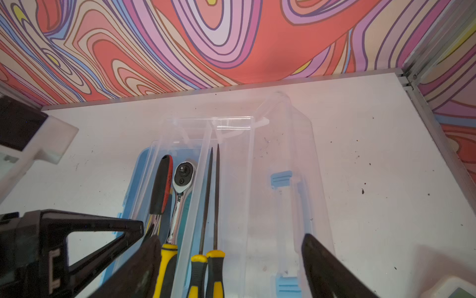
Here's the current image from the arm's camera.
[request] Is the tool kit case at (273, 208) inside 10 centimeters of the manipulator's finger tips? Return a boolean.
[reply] false
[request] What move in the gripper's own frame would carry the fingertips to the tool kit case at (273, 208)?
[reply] 8.6 centimeters right / 14.3 centimeters down / 16.5 centimeters forward
